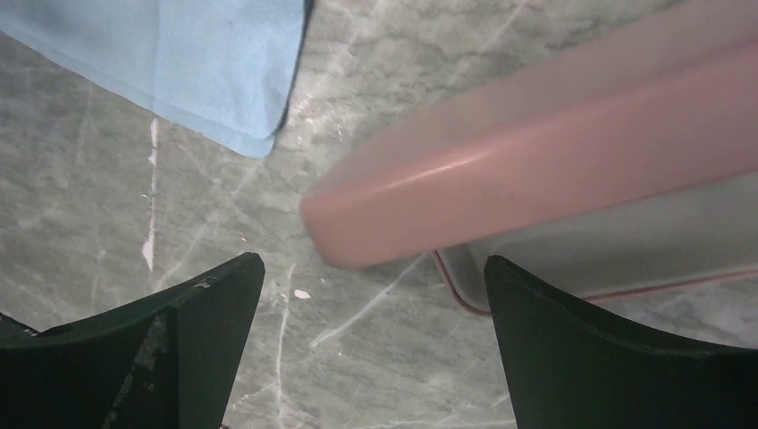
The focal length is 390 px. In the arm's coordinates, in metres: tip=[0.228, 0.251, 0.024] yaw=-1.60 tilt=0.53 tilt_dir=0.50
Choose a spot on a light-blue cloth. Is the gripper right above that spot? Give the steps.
Light-blue cloth: at (196, 57)
Spot straight below the gripper: (383, 242)
Error right in the image ≈ -0.074 m
Error up in the image ≈ 0.072 m
Image right, in the arm's axes = (cos(yaw), sin(yaw)) = (cos(-1.60), sin(-1.60)) = (-0.029, -1.000)
Image up, in the arm's axes = (-sin(yaw), cos(yaw)) = (1.000, -0.029)
Move = error right * image right + error up * image up = -0.074 * (-0.029, -1.000) + 0.072 * (1.000, -0.029) = (0.074, 0.072) m
Target = tip + move = (0.228, 0.251) + (0.074, 0.072) = (0.302, 0.323) m
Length of the move = sqrt(0.074^2 + 0.072^2) = 0.103 m
Lined up (within 0.02 m)? 0.103 >= 0.02, so no
